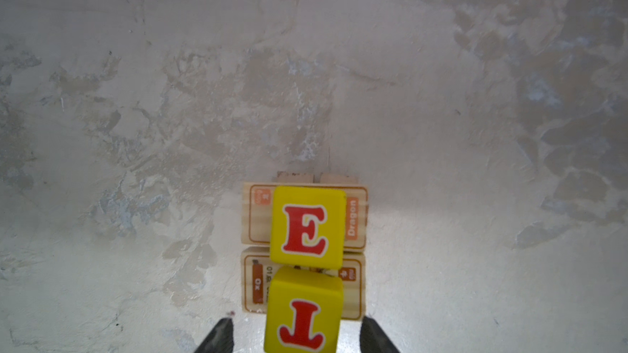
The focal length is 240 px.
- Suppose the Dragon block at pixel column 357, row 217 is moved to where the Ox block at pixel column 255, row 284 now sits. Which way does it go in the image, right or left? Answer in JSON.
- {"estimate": "left"}
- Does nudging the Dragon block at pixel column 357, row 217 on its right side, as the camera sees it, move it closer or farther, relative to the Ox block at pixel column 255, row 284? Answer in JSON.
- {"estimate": "closer"}
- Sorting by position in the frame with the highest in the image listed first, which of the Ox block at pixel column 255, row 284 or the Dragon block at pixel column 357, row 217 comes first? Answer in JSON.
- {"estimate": "the Dragon block"}
